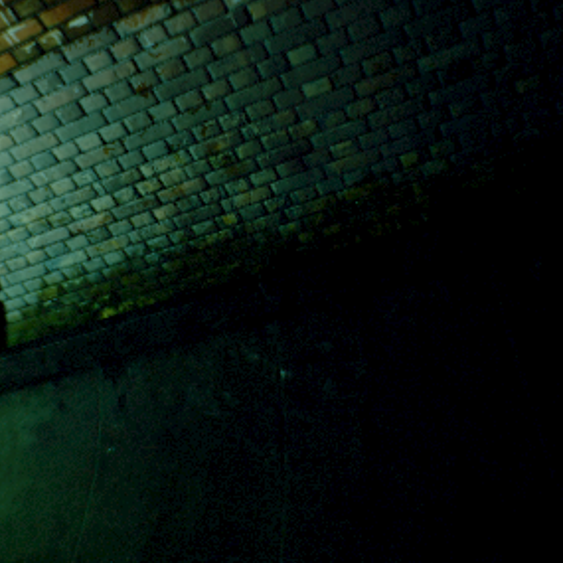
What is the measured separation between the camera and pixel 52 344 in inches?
168

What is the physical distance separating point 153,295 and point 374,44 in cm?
209

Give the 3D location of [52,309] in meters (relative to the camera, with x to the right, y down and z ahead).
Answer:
(-1.52, 0.16, 4.19)

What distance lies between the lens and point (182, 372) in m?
3.96

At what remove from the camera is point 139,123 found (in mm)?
3228

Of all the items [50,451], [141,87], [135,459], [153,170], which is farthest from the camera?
[50,451]

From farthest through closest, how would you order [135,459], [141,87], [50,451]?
[50,451]
[135,459]
[141,87]

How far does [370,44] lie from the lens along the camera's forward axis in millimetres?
2861

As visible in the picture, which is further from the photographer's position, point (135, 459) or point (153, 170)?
point (135, 459)

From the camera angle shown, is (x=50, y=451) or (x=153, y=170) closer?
(x=153, y=170)

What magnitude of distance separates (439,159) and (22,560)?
10.5 feet

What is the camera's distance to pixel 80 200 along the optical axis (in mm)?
3591

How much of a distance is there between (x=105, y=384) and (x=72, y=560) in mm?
1005

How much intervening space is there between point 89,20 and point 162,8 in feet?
1.21

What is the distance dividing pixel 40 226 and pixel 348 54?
82.3 inches

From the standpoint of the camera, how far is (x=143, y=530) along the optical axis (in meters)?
3.55

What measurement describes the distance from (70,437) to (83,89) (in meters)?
2.23

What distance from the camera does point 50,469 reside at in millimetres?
4105

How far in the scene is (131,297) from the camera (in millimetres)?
4059

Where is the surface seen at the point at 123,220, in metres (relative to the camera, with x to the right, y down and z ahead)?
(-0.93, -0.37, 3.66)

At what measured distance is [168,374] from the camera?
400cm

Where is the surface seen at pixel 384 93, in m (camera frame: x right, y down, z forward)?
(0.50, -0.93, 3.02)

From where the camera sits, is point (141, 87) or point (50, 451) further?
point (50, 451)
